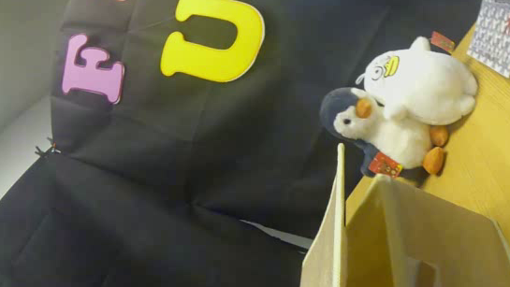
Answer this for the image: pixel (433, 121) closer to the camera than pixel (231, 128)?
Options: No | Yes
Yes
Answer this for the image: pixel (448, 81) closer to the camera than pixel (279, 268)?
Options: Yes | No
Yes
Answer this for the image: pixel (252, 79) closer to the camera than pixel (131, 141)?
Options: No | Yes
Yes
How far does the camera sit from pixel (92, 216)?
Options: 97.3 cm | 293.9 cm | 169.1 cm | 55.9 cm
97.3 cm
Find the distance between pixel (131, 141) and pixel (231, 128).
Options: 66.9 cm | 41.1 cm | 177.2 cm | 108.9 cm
41.1 cm
